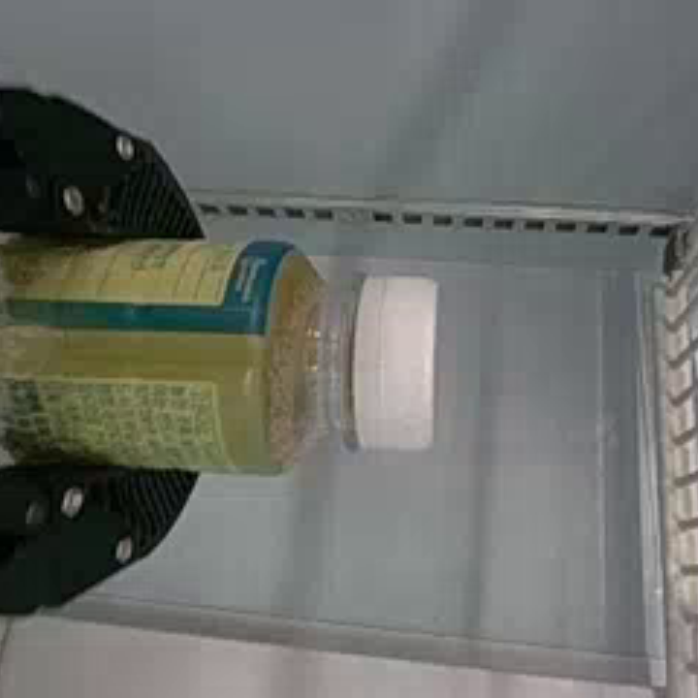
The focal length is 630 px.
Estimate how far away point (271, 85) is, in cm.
22.9
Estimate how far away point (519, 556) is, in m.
0.28
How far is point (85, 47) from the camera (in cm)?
22.0
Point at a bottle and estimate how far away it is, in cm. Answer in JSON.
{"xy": [143, 353], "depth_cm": 13.5}
